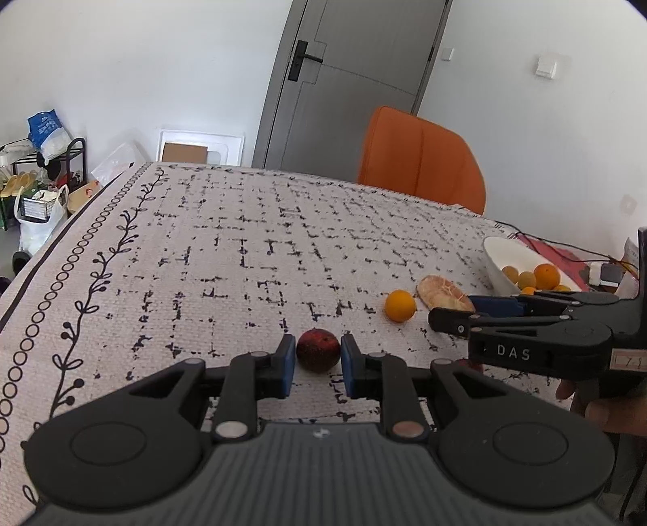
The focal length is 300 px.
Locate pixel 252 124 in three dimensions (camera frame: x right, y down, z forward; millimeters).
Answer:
(-361, -768, 1437)

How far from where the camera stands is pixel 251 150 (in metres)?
1.517

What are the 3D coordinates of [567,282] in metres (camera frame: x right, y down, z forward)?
(0.355, 0.018, 0.325)

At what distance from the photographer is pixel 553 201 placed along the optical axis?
0.811 metres

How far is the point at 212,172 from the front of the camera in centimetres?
37.5

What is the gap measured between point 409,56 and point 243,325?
1814 millimetres

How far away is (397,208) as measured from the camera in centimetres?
42.5

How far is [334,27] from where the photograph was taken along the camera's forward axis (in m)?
1.187

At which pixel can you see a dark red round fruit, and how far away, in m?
(318, 350), 0.150 m

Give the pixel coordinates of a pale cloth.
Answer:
(242, 250)

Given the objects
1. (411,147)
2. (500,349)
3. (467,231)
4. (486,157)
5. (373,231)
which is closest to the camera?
(500,349)

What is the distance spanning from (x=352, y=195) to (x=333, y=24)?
4.538ft

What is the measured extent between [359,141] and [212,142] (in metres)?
0.821

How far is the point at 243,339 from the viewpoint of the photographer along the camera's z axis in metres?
0.167

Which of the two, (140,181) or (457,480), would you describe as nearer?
(457,480)

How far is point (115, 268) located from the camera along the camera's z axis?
0.179 m

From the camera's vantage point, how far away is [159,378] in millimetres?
77

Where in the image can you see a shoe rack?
[49,170]

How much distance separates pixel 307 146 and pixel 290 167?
0.500ft

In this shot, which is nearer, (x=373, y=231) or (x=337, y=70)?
(x=373, y=231)
